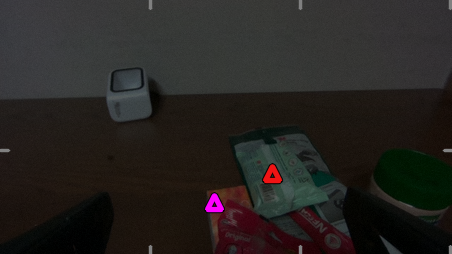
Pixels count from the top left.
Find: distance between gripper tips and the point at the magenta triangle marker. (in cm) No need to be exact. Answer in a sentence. The point at the magenta triangle marker lies roughly 18 cm from the fingertips.
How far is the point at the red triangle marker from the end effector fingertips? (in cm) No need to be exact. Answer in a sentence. The gap from the gripper tips to the point at the red triangle marker is around 20 cm.
